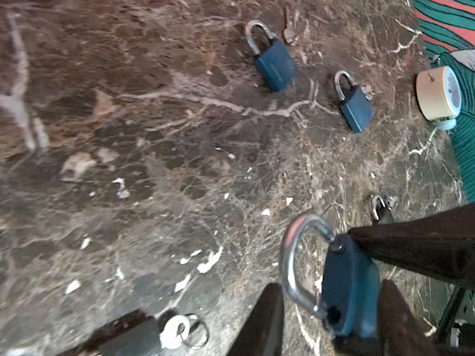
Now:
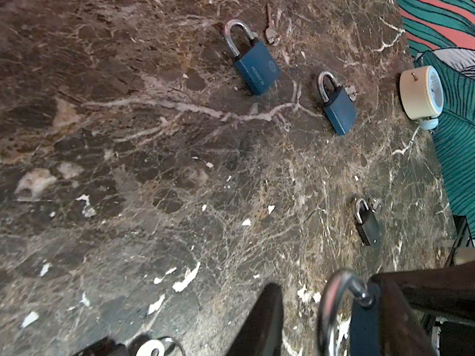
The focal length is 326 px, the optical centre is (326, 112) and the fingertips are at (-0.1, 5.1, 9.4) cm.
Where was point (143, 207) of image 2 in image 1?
[171, 192]
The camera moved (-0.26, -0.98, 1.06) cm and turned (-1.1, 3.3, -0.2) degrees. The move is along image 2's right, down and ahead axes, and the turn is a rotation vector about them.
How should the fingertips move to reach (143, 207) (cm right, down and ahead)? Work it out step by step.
Match in image 1: (171, 192)
Lens distortion: small
With the camera's turn undone = (171, 192) rotated by (1.1, -3.3, 0.2) degrees = (148, 187)
Shift in y = 187 - 207 = -20 px
Pixels from centre = 187 - 112 = 75 px
Depth = (focal length · move down - pixels from centre · move ahead) / shift = (326 · (-0.98) - 75 · 1.06) / (-20) = (-319.48 - 79.5) / (-20) = -398.98 / (-20) = 19.9 cm
Right of the camera ≈ -11.2 cm
Down from the camera ≈ 5.5 cm
From the fingertips = (right, down, depth) - fingertips = (-11.2, 5.5, 19.9) - (-0.1, 5.1, 9.4) = (-11.1, 0.4, 10.5) cm
Would the fingertips close on that exact spot? no
